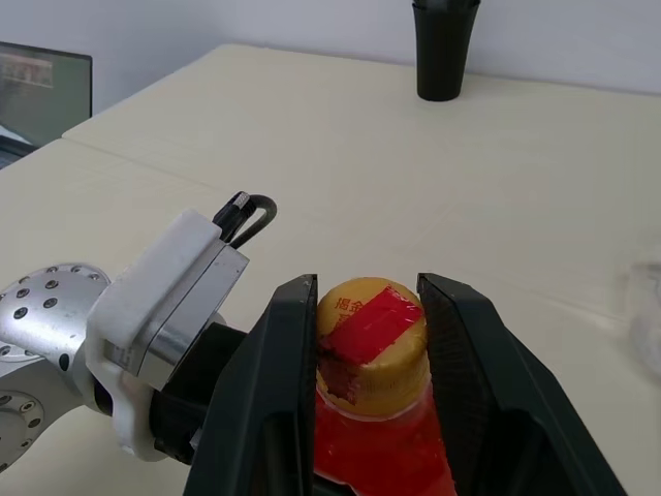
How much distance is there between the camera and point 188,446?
150 mm

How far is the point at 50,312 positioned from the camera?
0.178m

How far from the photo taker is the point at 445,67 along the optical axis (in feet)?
1.810

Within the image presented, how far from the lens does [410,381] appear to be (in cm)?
9.0

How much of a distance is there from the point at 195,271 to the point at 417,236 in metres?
0.303

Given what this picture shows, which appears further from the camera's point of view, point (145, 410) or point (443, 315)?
point (145, 410)

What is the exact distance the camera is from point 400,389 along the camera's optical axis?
90mm

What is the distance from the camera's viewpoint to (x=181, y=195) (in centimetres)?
48.5

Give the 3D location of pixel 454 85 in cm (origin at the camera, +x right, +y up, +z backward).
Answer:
(18.3, 22.7, -57.1)

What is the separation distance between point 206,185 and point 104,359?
0.396 metres

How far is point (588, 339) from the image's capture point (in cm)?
29.9

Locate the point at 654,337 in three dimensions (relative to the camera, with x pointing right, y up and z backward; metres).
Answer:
(0.242, -0.067, -0.296)

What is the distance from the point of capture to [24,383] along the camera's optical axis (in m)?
0.170

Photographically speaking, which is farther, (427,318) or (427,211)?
(427,211)

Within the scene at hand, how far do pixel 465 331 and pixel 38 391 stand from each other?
0.189m

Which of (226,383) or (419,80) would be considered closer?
(226,383)
